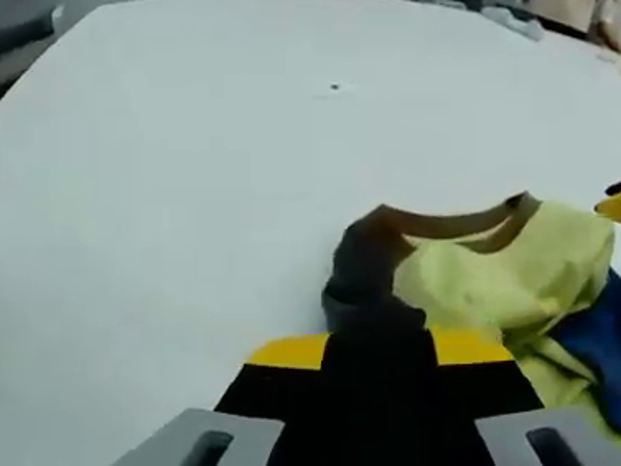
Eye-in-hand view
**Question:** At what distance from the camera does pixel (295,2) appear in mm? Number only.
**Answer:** 671

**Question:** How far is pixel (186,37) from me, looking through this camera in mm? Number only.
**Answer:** 470

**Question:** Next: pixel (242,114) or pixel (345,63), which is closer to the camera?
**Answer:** pixel (242,114)

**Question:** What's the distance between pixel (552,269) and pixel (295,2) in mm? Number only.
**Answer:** 770

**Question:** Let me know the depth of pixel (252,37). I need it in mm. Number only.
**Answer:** 478

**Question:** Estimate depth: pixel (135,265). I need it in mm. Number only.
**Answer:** 204

